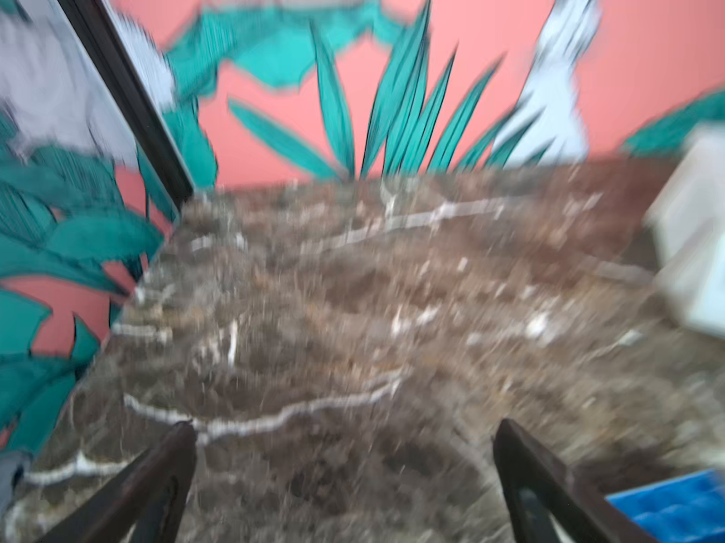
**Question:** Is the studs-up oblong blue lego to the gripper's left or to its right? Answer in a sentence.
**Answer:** Aligning the TCP with the studs-up oblong blue lego requires a shift to the right.

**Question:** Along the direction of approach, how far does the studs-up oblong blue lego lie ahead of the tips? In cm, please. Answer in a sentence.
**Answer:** The along-axis distance from the fingertips to the studs-up oblong blue lego works out to 1.9 cm.

